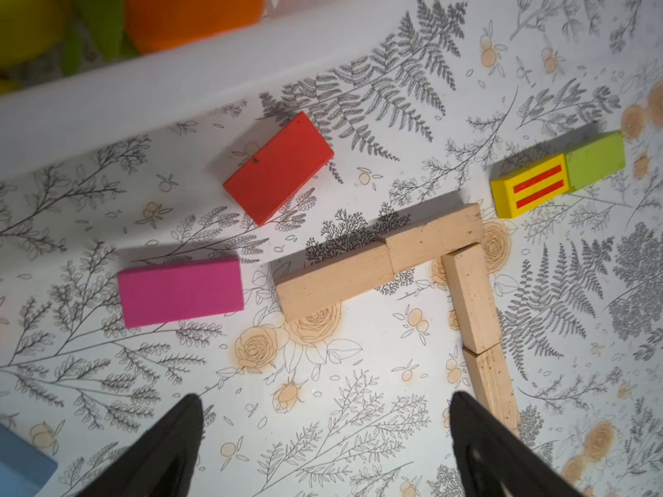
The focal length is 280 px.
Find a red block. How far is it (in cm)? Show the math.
Pixel: (297, 152)
Edge pixels: (241, 205), (319, 133)
Apparent span = sqrt((319 - 241)^2 + (205 - 133)^2) = 106 px
Actual span ≈ 5.9 cm
Depth = focal length * actual span / apparent span = 280 * 5.9 / 106 = 15.6 cm
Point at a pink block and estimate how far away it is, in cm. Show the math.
Pixel: (173, 292)
Edge pixels: (177, 263), (184, 319)
Apparent span = sqrt((184 - 177)^2 + (319 - 263)^2) = 56 px
Actual span ≈ 2.9 cm
Depth = focal length * actual span / apparent span = 280 * 2.9 / 56 = 14.5 cm
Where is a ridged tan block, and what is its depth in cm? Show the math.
Pixel: (344, 276)
Edge pixels: (280, 301), (389, 260)
Apparent span = sqrt((389 - 280)^2 + (301 - 260)^2) = 116 px
Actual span ≈ 7.3 cm
Depth = focal length * actual span / apparent span = 280 * 7.3 / 116 = 17.6 cm
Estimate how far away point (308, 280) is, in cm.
16.8
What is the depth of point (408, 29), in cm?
18.2
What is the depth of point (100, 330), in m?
0.155
